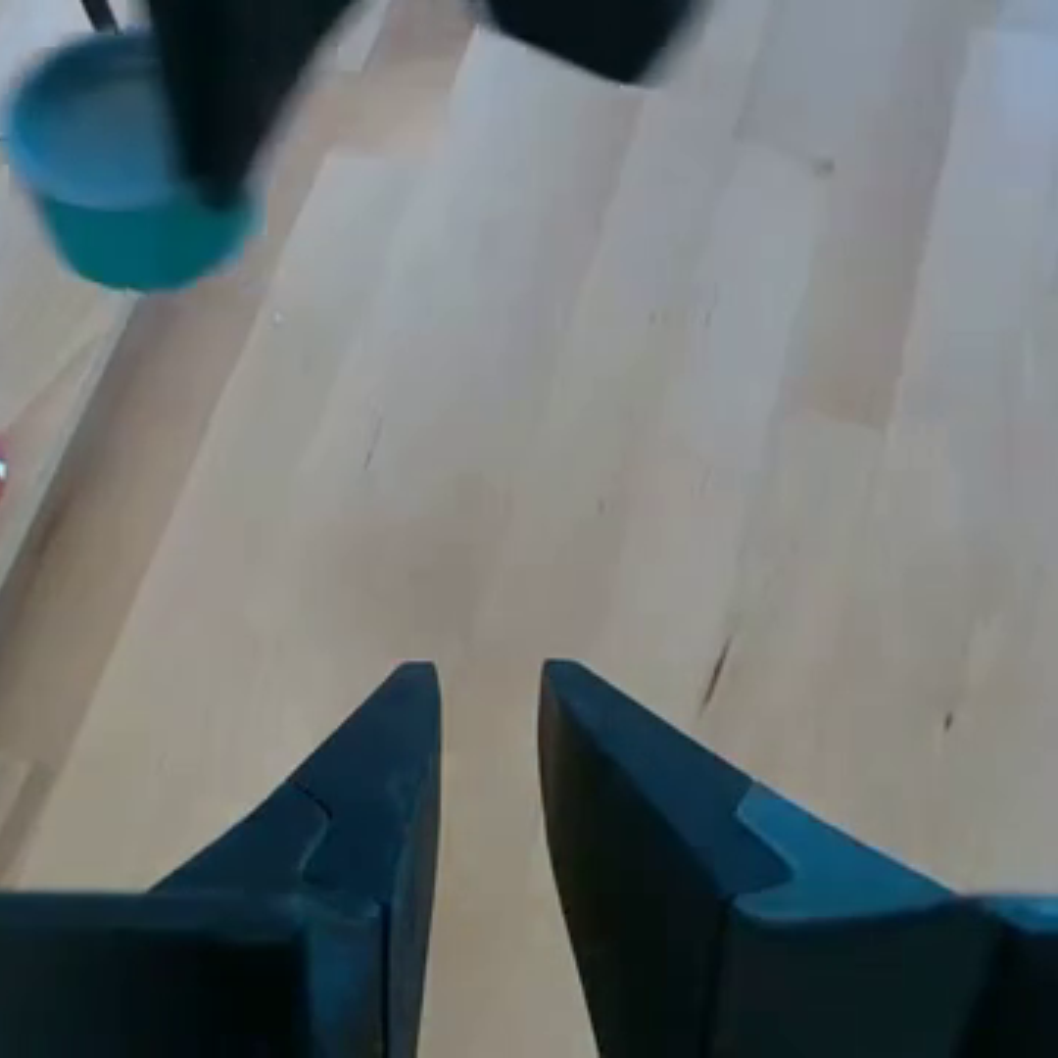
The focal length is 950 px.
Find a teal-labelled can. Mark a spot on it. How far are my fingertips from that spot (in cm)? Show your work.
Where the fingertips would meet: at (481, 705), depth ~ 11.0 cm
Teal-labelled can: at (133, 224), depth ~ 24.1 cm
Forward = object depth - fingertip depth = 24.1 - 11.0 = 13.1 cm
Right of the fingertips ~ -7.6 cm
Down from the fingertips ~ -9.9 cm
Total distance = sqrt(forward**2 + right**2 + down**2) = sqrt(13.1**2 + (-7.6)**2 + (-9.9)**2) = 18.1 cm
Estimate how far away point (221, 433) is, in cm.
43.1
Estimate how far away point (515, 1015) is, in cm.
34.9
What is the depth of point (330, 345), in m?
0.44
